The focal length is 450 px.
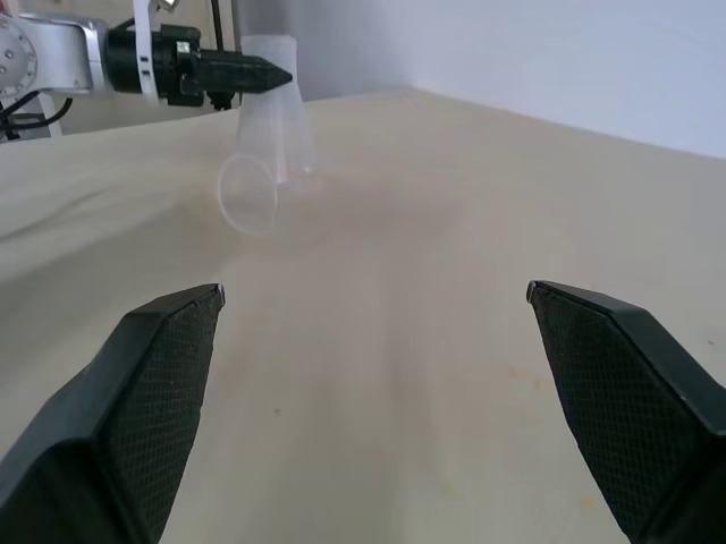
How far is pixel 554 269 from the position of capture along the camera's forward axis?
327mm

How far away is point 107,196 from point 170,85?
0.526 ft

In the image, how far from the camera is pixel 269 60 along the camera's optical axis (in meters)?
0.361

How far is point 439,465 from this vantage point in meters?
0.187

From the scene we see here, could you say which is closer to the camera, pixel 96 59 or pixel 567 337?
pixel 567 337

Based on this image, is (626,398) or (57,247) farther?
(57,247)

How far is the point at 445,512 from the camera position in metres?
0.170

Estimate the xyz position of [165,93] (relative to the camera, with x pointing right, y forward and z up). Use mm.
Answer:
(-149, 347, 139)

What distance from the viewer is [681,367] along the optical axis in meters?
0.063

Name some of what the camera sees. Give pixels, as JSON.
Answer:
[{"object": "funnel", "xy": [247, 193]}]

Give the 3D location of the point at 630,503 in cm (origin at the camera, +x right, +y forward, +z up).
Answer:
(4.2, 6.7, -3.5)

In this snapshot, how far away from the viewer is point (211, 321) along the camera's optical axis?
95 mm

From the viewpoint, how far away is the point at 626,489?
0.222 ft

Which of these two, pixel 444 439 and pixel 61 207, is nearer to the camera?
pixel 444 439

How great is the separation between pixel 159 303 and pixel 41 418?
1.09 inches

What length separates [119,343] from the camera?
0.220 feet
